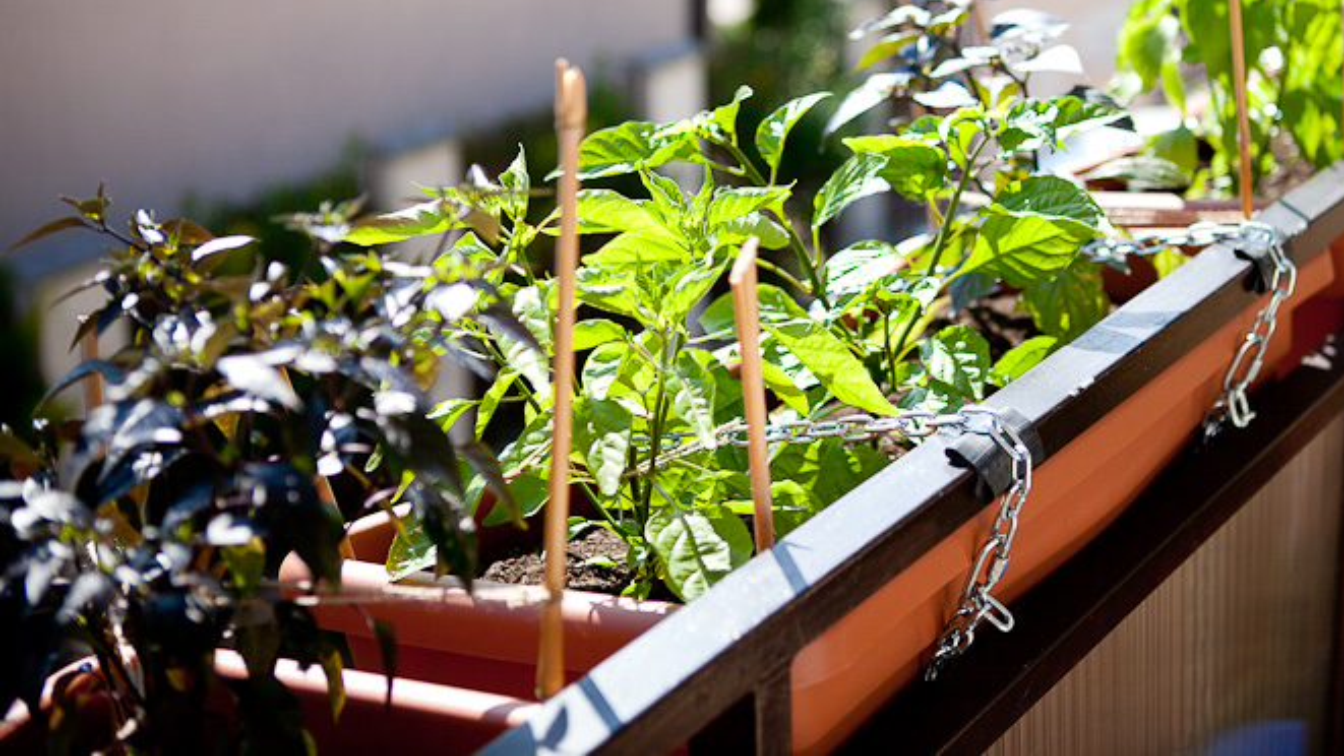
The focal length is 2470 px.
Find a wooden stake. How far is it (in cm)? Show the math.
Location: (562, 376)
Edge pixels: (550, 694), (568, 66)
Apparent size = √((568 - 550)² + (694 - 66)²) = 628 px
Real size ≈ 34.0 cm
Depth = focal length × real size / apparent size = 2470 × 34.0 / 628 = 133.7 cm
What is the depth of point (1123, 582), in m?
1.59
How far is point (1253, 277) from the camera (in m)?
1.73
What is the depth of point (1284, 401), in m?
1.84
